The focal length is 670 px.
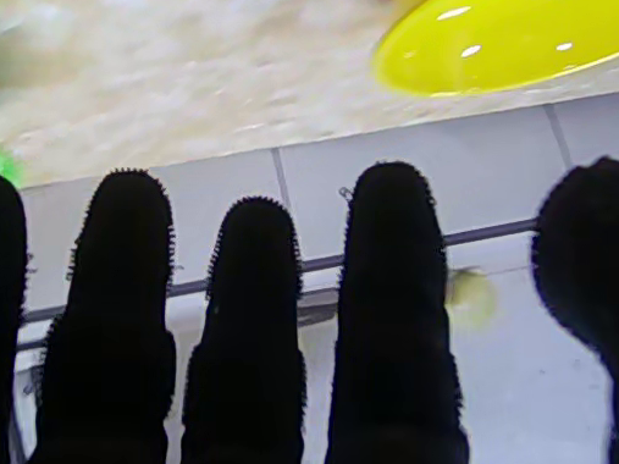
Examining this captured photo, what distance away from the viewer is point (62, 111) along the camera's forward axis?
357mm

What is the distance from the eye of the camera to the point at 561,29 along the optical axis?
0.988 feet

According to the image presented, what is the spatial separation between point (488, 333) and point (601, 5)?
0.308 meters

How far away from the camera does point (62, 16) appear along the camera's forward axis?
263 millimetres

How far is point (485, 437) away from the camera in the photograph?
52.5 cm

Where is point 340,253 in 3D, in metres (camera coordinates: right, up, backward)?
(0.021, -0.015, -0.522)

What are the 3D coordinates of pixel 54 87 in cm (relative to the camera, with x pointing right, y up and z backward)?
(-13.2, 7.4, -32.6)

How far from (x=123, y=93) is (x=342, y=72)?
13.2 cm

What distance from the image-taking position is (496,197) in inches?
22.21

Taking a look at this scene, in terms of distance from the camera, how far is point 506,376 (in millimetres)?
539

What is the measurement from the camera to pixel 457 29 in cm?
29.0

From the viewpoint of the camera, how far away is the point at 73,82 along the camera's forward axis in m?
0.326

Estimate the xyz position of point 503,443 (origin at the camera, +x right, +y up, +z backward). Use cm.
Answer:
(14.0, -15.5, -52.8)

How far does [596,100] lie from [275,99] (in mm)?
326

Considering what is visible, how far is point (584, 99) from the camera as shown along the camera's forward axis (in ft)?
1.970
